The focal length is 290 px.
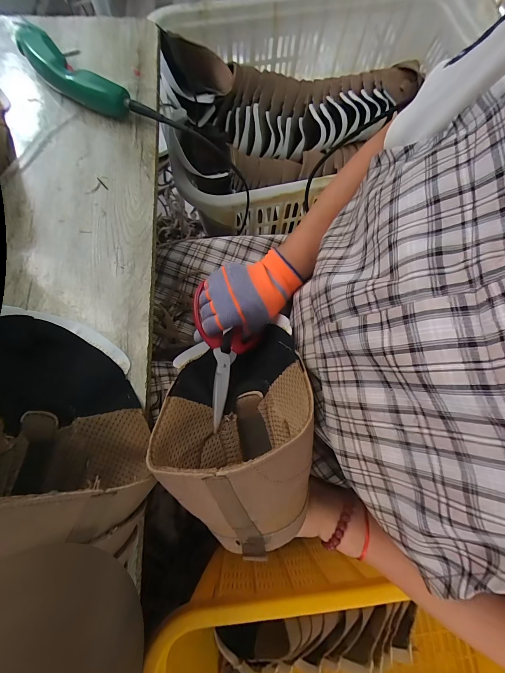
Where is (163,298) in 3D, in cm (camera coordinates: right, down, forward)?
(-14.1, -6.0, 45.7)

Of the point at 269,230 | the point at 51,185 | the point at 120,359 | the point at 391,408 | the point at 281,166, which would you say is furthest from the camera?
the point at 281,166

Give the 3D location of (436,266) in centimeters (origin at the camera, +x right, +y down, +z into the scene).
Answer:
(10.4, -3.9, 16.3)

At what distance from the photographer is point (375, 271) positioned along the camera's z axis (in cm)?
20.3

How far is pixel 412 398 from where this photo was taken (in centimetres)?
17.5

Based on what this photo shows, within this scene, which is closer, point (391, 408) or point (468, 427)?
point (468, 427)

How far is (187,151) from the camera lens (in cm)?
66.4

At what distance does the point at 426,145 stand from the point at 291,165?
2.267 ft

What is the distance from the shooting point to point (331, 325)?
0.229 metres

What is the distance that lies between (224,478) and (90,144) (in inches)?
20.03

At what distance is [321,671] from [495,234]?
0.925 m

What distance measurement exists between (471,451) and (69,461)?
323 millimetres

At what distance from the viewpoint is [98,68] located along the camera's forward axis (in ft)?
1.573

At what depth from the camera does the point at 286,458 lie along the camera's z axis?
222 millimetres

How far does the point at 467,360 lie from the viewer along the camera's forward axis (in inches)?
5.58

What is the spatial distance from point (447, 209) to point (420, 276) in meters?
0.048

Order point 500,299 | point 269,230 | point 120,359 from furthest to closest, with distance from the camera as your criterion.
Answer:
point 269,230 > point 120,359 > point 500,299

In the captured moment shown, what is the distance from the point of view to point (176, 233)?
0.930 metres

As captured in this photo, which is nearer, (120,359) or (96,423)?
(96,423)

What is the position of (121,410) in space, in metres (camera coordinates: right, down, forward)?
(-0.142, 0.079, 0.311)

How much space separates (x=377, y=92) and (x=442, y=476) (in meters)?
0.991

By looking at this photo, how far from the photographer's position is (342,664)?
635 mm
